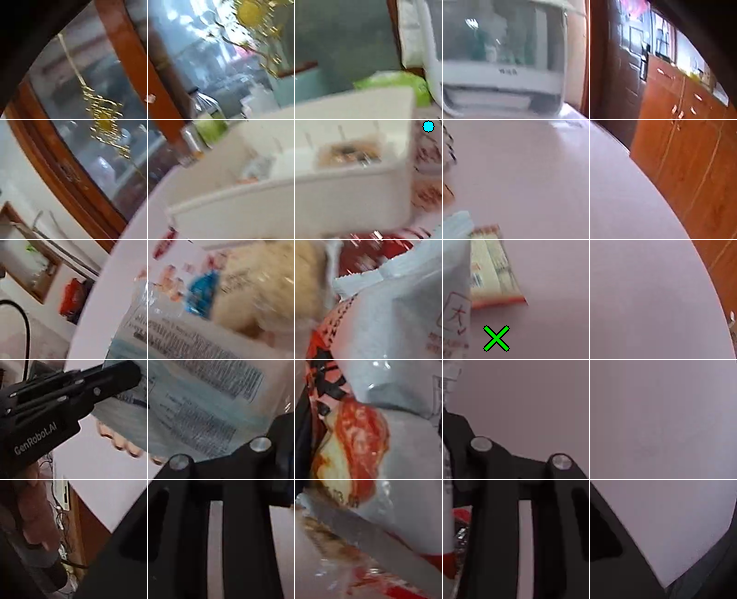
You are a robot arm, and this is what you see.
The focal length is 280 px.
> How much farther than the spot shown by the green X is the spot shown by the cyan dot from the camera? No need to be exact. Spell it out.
nineteen centimetres
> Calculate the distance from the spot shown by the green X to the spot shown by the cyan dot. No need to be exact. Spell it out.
thirty-nine centimetres
